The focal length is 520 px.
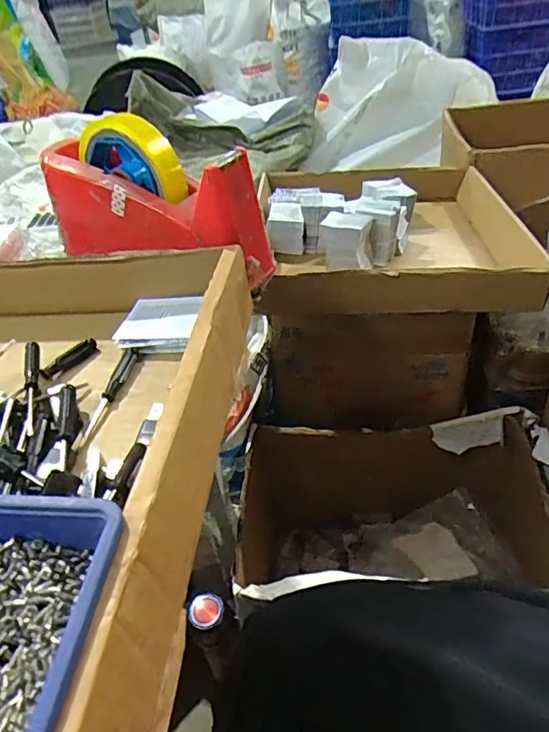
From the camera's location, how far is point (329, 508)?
3.129 feet

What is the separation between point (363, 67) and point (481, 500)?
1063 millimetres

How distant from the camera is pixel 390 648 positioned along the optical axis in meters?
0.372

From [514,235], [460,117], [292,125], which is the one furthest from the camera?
[292,125]

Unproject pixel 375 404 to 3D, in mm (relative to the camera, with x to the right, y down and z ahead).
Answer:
(165, 62, 853)

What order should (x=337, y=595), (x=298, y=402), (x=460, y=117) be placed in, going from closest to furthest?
(x=337, y=595), (x=298, y=402), (x=460, y=117)

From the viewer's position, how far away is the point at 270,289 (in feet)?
2.077

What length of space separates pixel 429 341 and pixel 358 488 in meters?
0.291

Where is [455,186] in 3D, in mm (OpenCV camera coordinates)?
(313, -310, 906)

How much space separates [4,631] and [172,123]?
125.1cm

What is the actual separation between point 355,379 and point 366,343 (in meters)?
0.076

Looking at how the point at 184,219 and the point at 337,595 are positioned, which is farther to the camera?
the point at 337,595

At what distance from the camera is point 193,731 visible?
855 mm

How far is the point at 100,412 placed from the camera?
334 mm

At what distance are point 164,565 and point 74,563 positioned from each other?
0.036 metres

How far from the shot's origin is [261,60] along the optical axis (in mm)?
2388

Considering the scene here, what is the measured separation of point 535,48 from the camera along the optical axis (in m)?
2.143

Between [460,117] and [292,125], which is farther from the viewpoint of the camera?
[292,125]

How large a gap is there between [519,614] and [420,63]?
1.272 meters

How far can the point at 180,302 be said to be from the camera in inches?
15.81

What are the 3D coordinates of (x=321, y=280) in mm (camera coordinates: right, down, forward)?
(56, -102, 619)

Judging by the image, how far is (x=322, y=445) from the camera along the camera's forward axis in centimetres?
82.5

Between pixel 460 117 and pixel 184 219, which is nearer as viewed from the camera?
pixel 184 219
